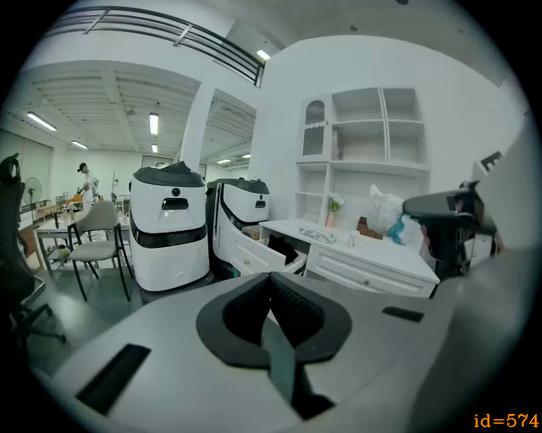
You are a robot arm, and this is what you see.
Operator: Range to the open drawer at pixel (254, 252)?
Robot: 0.571 metres
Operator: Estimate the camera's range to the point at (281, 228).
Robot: 0.793 metres
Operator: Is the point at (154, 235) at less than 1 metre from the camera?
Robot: yes
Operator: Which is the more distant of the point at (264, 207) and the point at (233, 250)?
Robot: the point at (264, 207)
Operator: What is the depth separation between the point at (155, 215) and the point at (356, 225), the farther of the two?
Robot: 0.333 metres
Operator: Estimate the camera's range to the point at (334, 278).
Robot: 0.524 metres
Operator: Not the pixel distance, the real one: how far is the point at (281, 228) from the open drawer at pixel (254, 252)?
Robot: 0.277 metres
